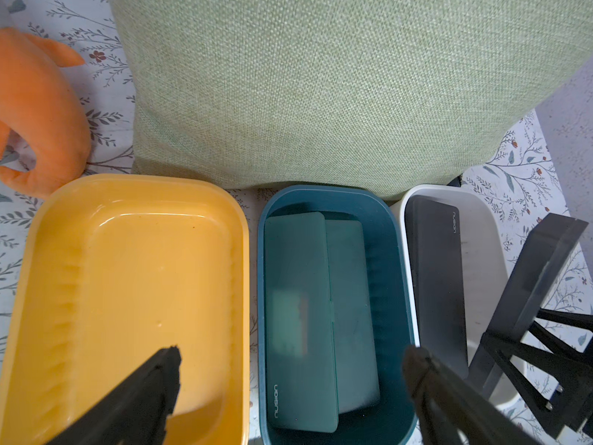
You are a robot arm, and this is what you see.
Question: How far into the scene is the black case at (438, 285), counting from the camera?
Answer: around 299 mm

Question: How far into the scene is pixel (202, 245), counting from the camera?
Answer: around 275 mm

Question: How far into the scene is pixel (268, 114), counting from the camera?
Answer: around 180 mm

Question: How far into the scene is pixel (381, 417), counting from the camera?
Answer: around 263 mm

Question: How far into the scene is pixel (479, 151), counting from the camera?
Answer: around 256 mm

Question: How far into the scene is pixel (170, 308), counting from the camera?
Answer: around 254 mm

